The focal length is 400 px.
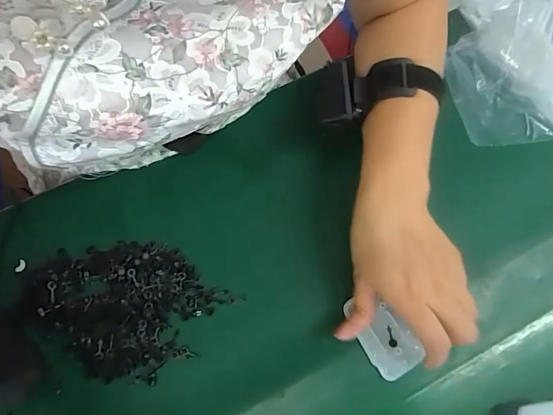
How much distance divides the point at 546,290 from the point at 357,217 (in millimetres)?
186

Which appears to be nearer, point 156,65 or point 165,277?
point 156,65

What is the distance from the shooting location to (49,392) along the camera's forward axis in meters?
0.31

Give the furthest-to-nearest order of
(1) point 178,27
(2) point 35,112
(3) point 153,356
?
(3) point 153,356, (1) point 178,27, (2) point 35,112

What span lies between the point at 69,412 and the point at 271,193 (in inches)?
9.41

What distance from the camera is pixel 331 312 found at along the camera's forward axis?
0.34 m

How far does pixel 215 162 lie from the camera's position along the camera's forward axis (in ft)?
1.24

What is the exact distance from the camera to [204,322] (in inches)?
13.13

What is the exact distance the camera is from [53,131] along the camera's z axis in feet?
0.72

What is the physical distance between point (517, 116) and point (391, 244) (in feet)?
0.71

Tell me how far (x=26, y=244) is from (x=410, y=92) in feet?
1.13

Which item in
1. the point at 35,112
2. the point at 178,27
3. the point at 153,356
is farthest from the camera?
the point at 153,356

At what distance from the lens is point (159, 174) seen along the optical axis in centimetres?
37.2

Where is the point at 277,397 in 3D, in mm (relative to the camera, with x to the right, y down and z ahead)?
(1, 151, 317)

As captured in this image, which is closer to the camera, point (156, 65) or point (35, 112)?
point (35, 112)

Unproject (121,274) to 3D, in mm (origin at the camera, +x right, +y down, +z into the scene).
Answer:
(-131, 57, 335)

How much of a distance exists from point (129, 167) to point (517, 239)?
1.179 ft

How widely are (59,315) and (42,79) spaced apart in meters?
0.20

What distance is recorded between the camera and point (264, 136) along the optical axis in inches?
14.71

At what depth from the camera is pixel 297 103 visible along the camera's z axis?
36.6 centimetres

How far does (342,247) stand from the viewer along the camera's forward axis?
0.35 m

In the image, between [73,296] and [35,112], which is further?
[73,296]

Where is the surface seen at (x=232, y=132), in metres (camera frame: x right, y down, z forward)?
(-0.042, -0.071, 0.377)
